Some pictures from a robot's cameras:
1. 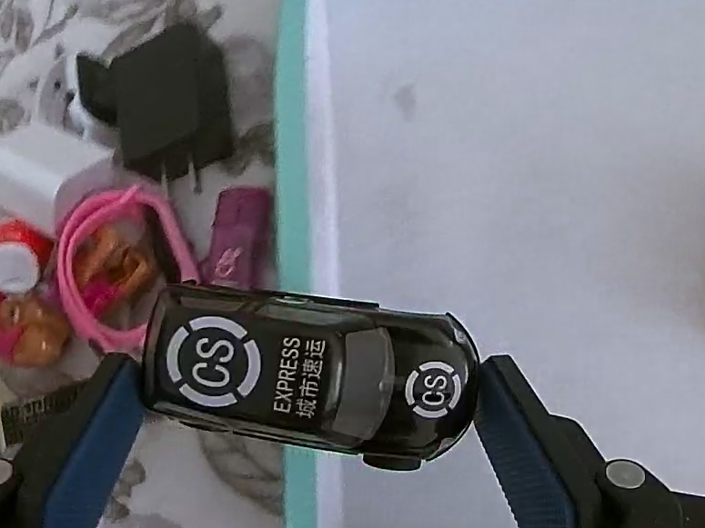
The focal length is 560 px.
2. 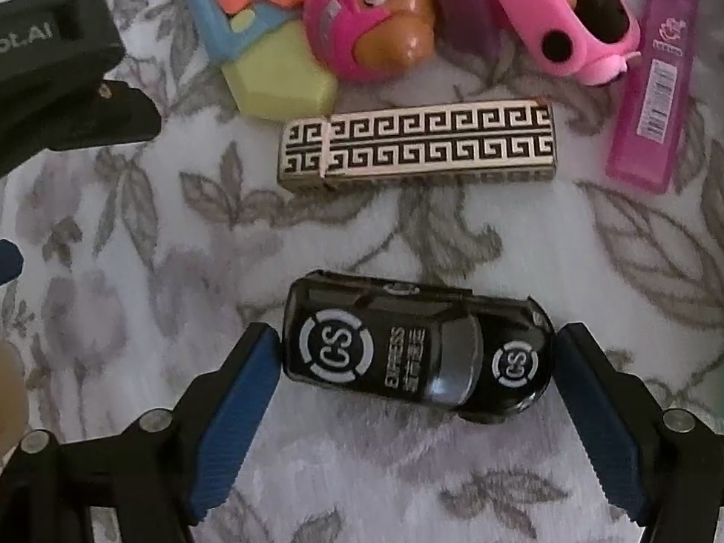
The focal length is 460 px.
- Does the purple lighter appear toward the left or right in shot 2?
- right
